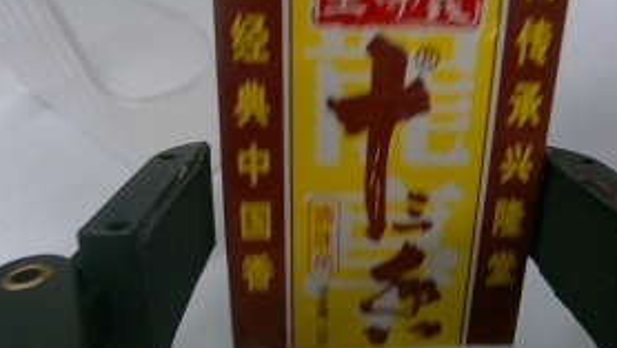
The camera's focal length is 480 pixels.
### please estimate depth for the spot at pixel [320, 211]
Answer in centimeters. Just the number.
8.0

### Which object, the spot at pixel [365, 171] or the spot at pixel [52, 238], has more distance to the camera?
spot at pixel [52, 238]

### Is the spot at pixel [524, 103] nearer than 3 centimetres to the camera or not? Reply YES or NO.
NO

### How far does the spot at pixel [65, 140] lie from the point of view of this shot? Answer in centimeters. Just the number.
21.6

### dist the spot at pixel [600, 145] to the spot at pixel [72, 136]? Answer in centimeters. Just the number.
22.9

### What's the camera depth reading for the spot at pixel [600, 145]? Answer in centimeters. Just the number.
19.6

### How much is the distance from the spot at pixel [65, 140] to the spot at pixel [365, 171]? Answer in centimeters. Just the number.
18.3

